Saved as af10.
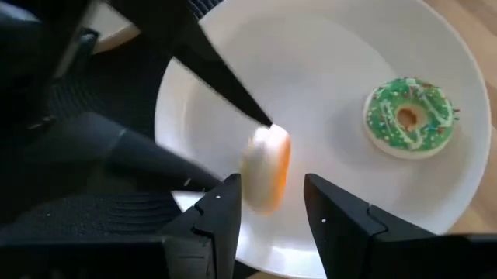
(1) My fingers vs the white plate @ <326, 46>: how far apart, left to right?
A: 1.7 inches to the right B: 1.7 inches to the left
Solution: A
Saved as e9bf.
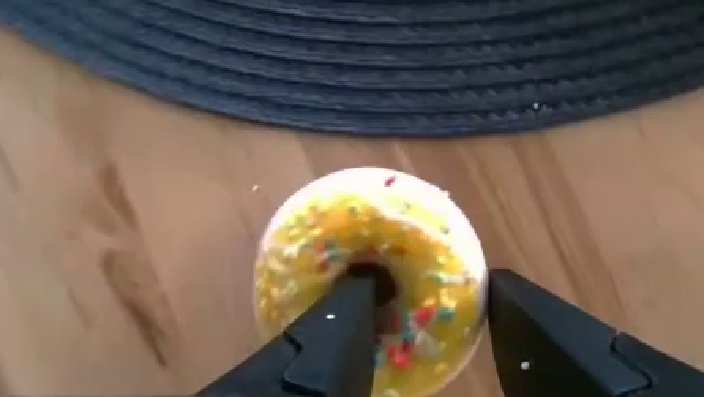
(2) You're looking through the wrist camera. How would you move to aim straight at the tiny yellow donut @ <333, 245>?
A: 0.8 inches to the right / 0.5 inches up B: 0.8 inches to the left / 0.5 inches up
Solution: B
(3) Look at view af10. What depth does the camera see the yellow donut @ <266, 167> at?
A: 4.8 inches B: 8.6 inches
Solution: A
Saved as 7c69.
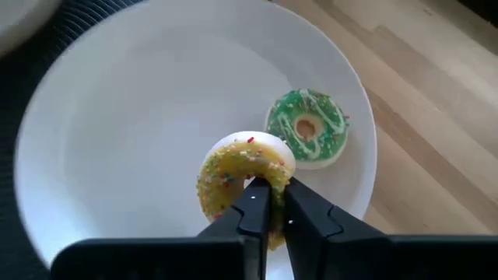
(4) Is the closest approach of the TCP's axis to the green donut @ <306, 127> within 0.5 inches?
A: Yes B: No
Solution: B
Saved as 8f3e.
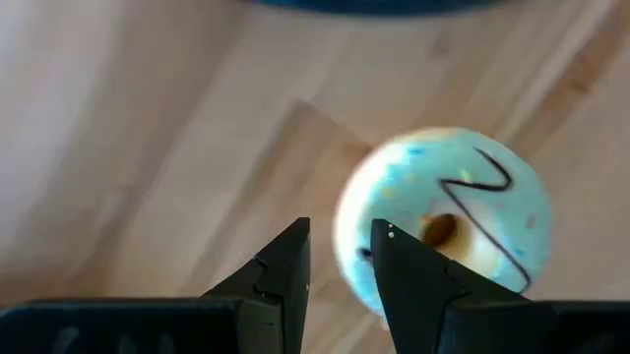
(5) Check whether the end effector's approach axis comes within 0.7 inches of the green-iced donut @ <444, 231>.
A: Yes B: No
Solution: B
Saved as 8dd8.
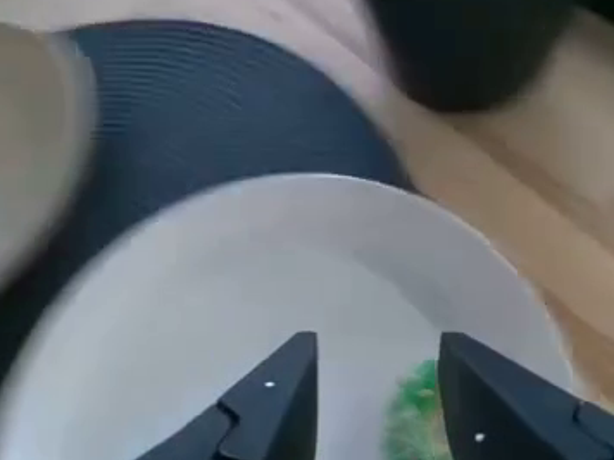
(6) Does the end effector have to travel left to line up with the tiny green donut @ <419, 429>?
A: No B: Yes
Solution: A
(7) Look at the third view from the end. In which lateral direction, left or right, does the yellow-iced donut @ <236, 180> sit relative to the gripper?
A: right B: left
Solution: B
